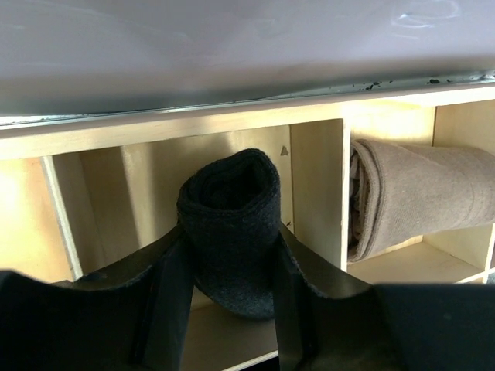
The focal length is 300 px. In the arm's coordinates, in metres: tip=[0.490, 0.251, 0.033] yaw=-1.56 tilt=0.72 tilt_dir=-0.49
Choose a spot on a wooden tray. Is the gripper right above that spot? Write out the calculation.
Wooden tray: pixel (317, 186)
Where the gripper would land: (234, 223)
Offset right in the image ~ 0.039 m
Offset up in the image ~ 0.018 m
Image right, in the arm's axes = (cos(yaw), sin(yaw)) = (cos(-1.56), sin(-1.56)) = (0.011, -1.000)
Image up, in the arm's axes = (-sin(yaw), cos(yaw)) = (1.000, 0.011)
Move = offset right * image right + offset up * image up = 0.039 * (0.011, -1.000) + 0.018 * (1.000, 0.011) = (0.018, -0.039) m
Target = tip + move = (0.490, 0.251) + (0.018, -0.039) = (0.508, 0.212) m
Length of the move = sqrt(0.018**2 + (-0.039)**2) = 0.043 m
Lined up (within 0.02 m)? 0.043 >= 0.02, so no
